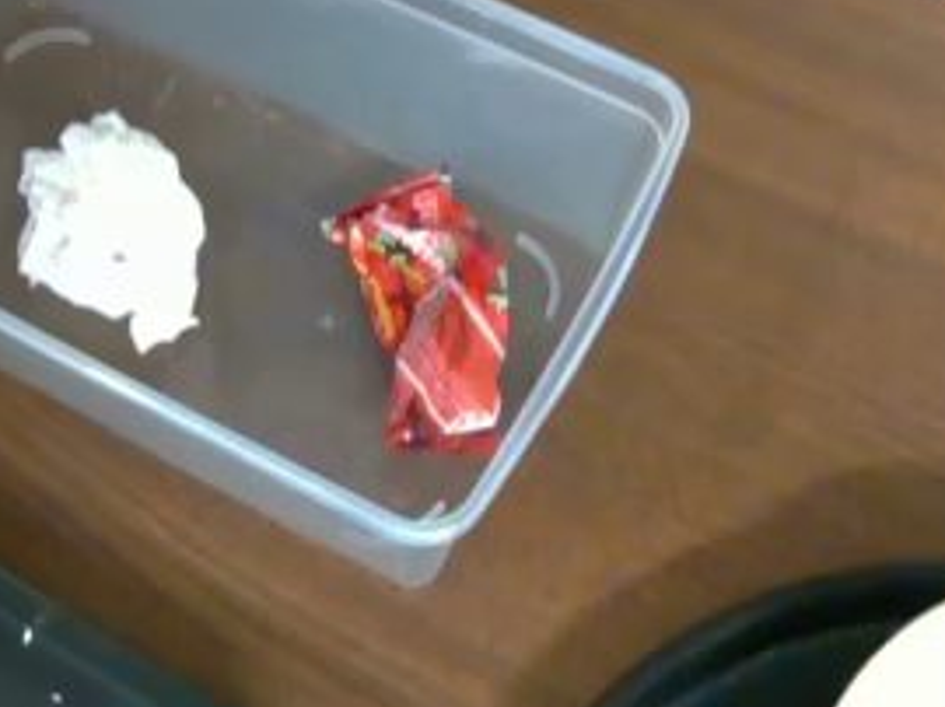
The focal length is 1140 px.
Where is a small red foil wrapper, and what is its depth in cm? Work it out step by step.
Location: (407, 232)
Endpoints: (395, 188), (478, 452)
Size in the image = sqrt((478 - 395)^2 + (452 - 188)^2) = 277 px
Physical size ≈ 10.9 cm
Depth = focal length * physical size / size in the image = 1140 * 10.9 / 277 = 44.9 cm
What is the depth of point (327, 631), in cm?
40.1
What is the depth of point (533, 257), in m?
0.461
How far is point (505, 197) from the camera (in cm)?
46.5
